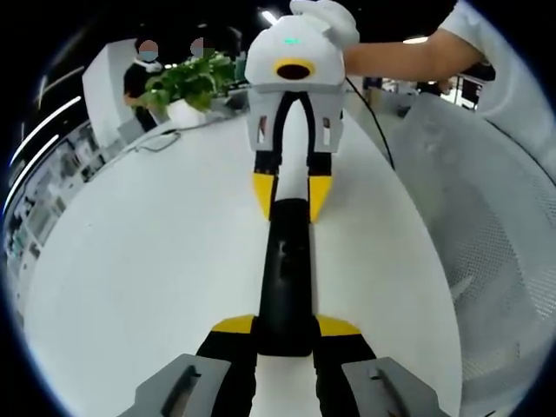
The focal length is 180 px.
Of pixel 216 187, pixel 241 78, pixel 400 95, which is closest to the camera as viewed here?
pixel 216 187

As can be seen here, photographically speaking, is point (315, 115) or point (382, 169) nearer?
point (315, 115)

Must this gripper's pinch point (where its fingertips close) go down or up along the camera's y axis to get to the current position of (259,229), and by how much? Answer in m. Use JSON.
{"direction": "up", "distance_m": 0.045}

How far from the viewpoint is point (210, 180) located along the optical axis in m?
0.26

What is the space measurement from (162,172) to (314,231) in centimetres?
34.6

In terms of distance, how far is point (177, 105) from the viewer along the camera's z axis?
47.1cm

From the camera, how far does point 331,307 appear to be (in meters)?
0.13

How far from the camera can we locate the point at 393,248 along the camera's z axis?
0.524 ft

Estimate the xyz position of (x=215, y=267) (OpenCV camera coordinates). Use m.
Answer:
(-0.067, 0.040, 0.159)

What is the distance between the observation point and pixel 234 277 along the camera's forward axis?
0.15 m

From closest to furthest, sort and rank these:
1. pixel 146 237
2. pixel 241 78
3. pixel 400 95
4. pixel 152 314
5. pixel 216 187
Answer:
pixel 152 314, pixel 146 237, pixel 216 187, pixel 241 78, pixel 400 95

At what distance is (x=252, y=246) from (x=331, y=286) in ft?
0.27

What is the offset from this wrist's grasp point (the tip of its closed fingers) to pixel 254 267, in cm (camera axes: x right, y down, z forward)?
(-2.7, -1.3, 3.3)

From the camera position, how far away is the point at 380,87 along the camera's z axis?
8.846 ft

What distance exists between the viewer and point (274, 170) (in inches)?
6.46

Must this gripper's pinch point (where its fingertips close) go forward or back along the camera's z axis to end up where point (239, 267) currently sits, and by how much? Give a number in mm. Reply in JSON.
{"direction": "forward", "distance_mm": 34}

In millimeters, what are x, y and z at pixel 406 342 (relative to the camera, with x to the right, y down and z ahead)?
(91, 91, 98)

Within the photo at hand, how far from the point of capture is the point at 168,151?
16.00 inches

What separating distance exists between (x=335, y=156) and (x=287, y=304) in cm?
25.7

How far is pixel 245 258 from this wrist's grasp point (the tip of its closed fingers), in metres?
0.06

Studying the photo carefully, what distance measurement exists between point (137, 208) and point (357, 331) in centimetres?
34.2

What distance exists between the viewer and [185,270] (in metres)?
0.16

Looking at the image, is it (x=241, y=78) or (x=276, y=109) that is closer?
(x=276, y=109)

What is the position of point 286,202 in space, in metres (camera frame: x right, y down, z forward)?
(-0.002, -0.022, 0.189)

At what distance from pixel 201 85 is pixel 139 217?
49.5 centimetres

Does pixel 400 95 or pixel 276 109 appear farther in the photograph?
pixel 400 95

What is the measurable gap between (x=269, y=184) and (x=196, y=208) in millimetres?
114
